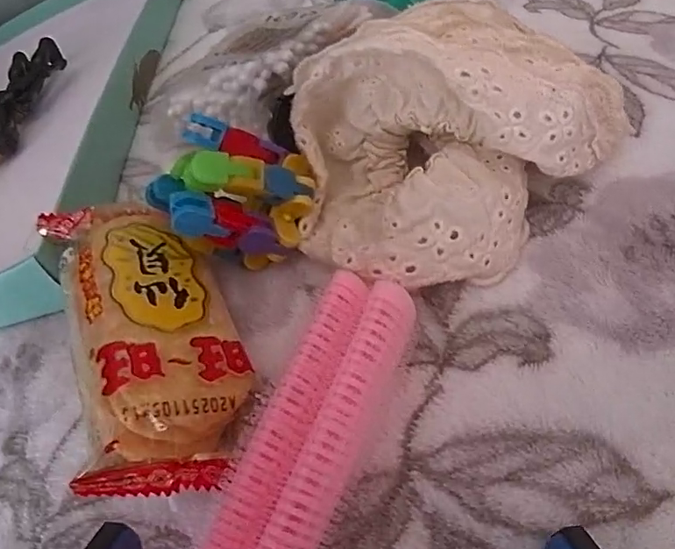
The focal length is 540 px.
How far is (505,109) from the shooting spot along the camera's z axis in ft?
0.414

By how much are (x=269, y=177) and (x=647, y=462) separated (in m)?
0.123

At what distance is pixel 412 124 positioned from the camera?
0.148 m

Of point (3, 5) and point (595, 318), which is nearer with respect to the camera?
point (595, 318)

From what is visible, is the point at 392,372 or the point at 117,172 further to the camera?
the point at 117,172

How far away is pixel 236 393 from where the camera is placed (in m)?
0.127

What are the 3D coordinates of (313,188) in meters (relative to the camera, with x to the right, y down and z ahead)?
(-0.007, -0.025, 0.157)

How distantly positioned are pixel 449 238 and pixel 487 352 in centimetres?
3.1

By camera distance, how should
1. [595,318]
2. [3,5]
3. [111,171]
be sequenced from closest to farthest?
[595,318] → [111,171] → [3,5]

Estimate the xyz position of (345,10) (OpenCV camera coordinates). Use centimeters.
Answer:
(0.3, -10.5, 19.4)

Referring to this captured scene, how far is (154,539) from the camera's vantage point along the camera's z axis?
4.91 inches

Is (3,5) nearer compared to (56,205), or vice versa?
(56,205)

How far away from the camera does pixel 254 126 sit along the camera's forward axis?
0.193 metres

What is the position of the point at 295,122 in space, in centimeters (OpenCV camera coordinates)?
(-1.2, -4.5, 15.4)

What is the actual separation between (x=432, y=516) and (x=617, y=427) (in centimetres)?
5.1

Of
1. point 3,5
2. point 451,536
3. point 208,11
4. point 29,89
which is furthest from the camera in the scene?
point 3,5

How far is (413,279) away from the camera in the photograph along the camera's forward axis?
0.138 metres

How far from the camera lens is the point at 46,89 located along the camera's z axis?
294mm

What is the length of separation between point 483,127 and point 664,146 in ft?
0.278

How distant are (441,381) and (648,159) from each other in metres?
0.110

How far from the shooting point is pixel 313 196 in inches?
6.22

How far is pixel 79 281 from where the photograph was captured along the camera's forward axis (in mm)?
137

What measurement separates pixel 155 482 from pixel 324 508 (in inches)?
1.57
